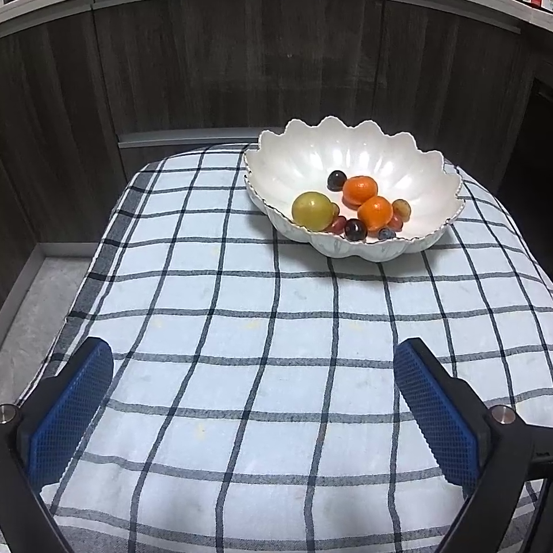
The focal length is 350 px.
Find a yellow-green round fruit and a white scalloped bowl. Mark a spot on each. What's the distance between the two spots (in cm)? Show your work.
Yellow-green round fruit: at (313, 212), depth ≈ 38.9 cm
White scalloped bowl: at (290, 163), depth ≈ 50.4 cm
Gap across the image ≈ 8.3 cm
Depth gap = 50.4 - 38.9 = 11.5 cm
Distance = √(gap across the image² + depth gap²) = √(8.3² + 11.5²) = 14.2 cm
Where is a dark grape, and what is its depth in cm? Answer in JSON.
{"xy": [335, 181], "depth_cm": 47.3}
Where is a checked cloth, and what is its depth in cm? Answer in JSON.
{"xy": [255, 454], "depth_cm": 23.7}
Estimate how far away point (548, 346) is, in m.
0.270
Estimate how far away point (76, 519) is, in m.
0.173
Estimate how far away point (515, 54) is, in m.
0.568
